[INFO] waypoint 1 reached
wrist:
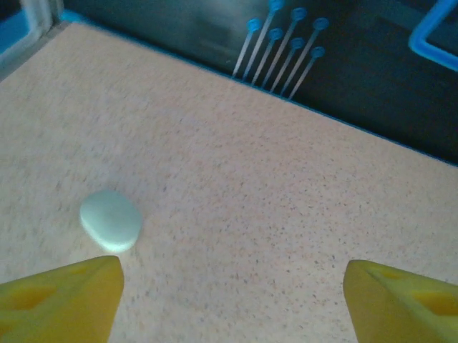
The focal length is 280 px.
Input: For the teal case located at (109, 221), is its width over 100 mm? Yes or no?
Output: No.
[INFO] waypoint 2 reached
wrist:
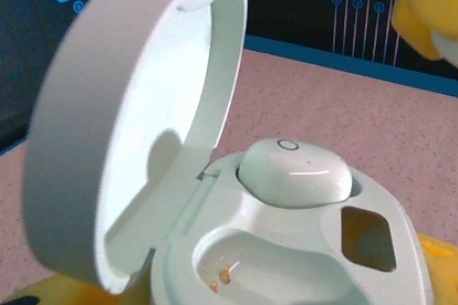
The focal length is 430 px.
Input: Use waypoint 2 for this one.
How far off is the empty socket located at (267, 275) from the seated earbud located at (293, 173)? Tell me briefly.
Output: 19 mm
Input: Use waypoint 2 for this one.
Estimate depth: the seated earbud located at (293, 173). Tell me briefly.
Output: Approximately 74 mm.
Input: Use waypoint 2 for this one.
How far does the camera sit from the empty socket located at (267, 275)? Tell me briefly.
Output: About 59 mm from the camera.
